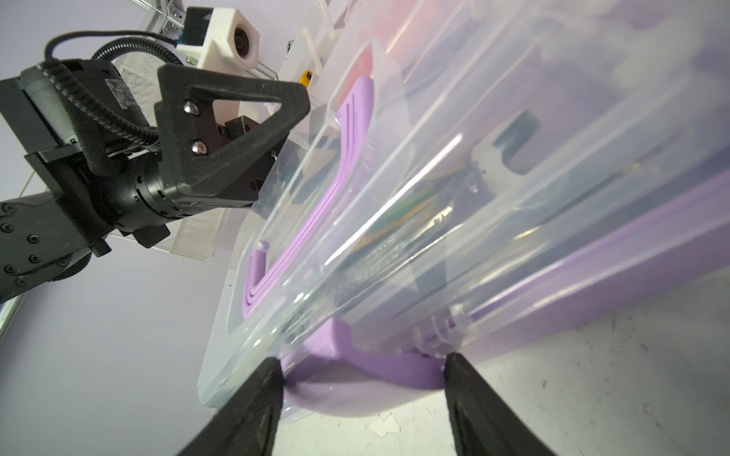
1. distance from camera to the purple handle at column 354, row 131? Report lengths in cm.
Looks like 7.9 centimeters.
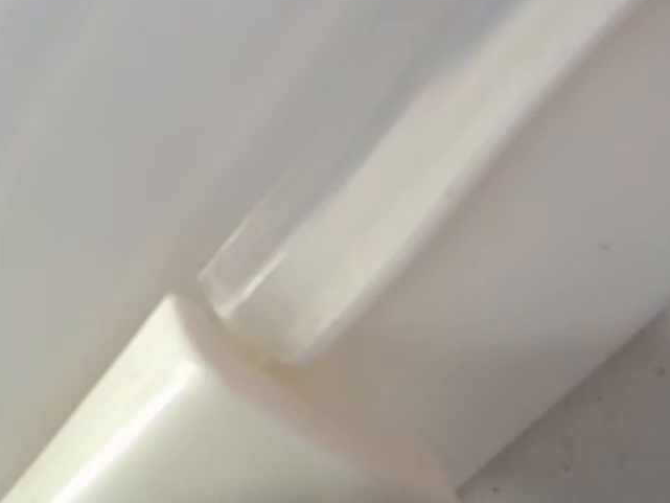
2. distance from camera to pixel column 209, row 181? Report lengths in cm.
Looks like 7.8 centimeters.
